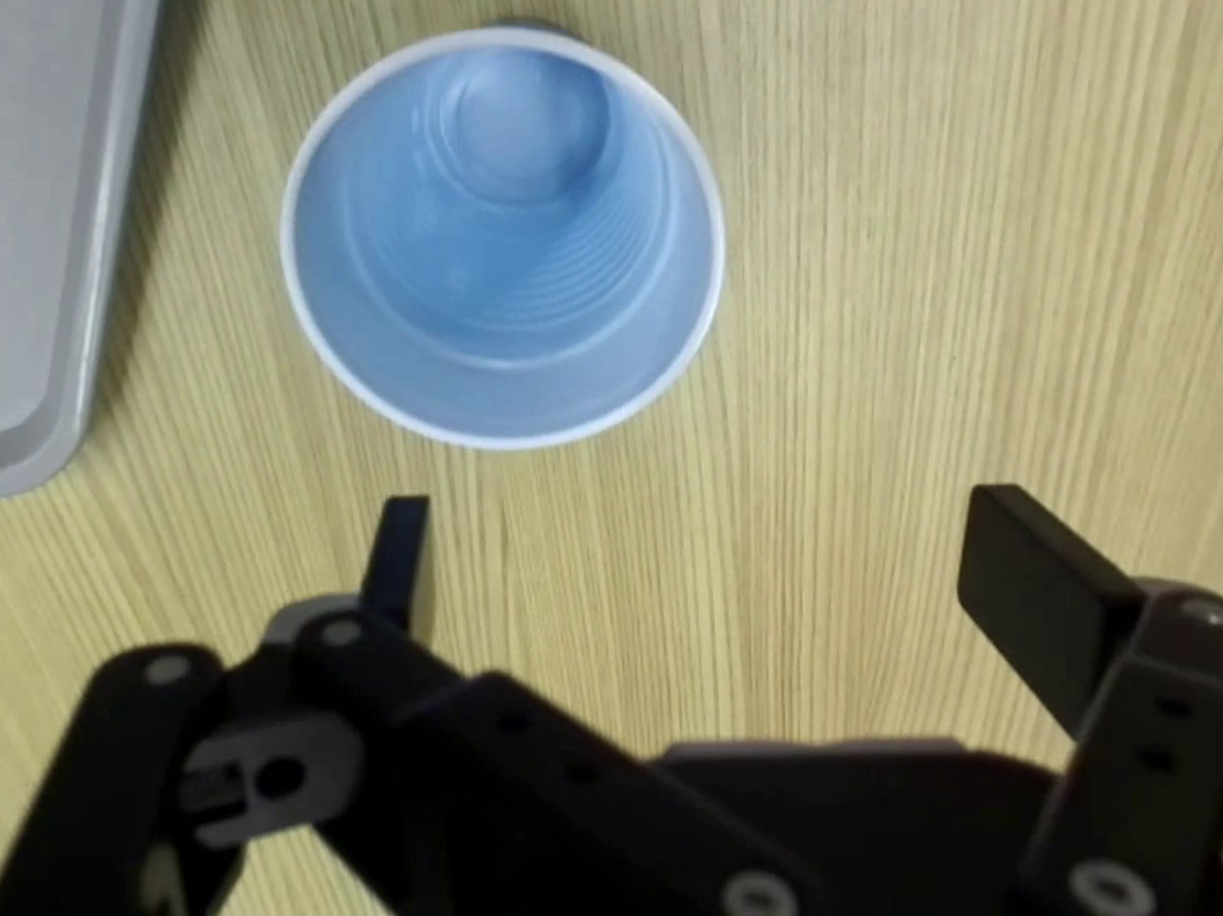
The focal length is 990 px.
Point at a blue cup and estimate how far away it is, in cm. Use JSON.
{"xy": [507, 231], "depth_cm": 30.6}
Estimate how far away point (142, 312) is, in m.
0.345
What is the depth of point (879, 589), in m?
0.396
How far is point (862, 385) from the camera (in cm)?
34.9
